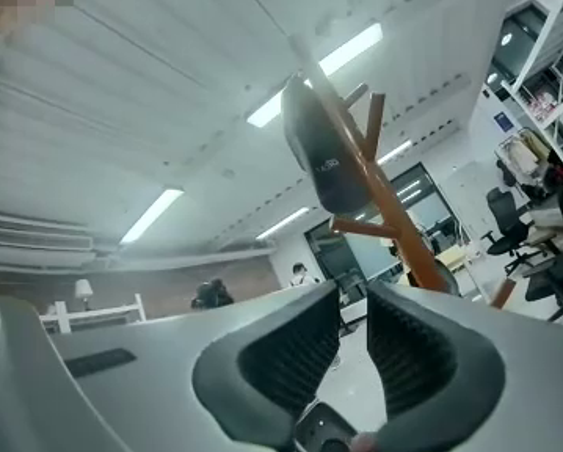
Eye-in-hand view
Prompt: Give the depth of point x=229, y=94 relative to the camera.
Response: approx. 6.0 feet

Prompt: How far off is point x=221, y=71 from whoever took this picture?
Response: approx. 5.2 feet

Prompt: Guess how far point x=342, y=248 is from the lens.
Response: approx. 17.4 feet

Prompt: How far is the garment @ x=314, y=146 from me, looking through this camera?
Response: approx. 1.2 feet

